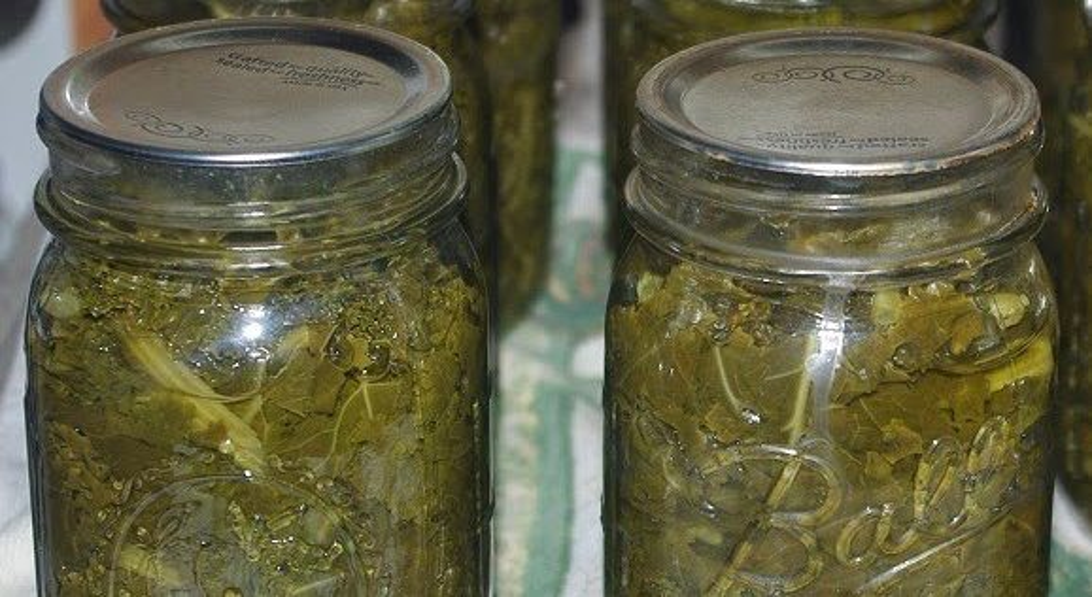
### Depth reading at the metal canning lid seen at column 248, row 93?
Estimated at 28.4 inches.

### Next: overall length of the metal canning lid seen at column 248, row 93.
Somewhere around 3.3 inches.

